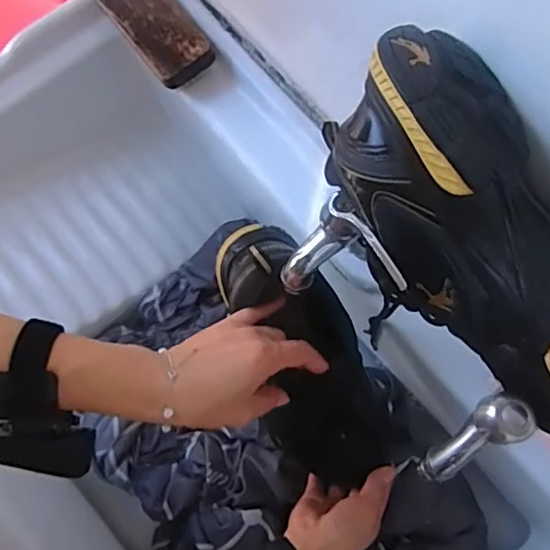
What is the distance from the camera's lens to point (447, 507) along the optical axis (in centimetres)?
57.3

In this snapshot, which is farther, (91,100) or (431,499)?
(91,100)

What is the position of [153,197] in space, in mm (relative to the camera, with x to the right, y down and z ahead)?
(-151, -98, 745)

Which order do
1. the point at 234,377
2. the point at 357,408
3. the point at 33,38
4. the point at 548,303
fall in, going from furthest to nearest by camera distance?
1. the point at 33,38
2. the point at 357,408
3. the point at 234,377
4. the point at 548,303

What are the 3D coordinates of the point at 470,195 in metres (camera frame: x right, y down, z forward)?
(0.100, -0.040, 0.281)

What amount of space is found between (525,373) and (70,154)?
1.968 ft

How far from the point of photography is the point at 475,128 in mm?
292

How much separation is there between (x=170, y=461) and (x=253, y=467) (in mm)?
112

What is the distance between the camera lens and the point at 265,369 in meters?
0.39

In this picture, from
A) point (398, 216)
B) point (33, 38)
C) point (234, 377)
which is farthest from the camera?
point (33, 38)

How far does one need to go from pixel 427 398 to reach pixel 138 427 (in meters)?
0.32

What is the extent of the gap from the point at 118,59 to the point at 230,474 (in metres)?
0.47

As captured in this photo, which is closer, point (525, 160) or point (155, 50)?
point (525, 160)

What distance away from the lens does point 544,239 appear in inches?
11.44

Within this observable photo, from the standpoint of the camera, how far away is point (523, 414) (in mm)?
296

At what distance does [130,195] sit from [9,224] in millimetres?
141

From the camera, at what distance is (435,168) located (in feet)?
0.92

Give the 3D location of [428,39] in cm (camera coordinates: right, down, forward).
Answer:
(8.6, -12.9, 31.2)

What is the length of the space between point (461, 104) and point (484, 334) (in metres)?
0.12

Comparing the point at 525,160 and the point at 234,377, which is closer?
the point at 525,160

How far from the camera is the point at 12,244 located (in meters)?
0.69

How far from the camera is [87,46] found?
655mm

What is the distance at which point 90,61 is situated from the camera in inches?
26.15
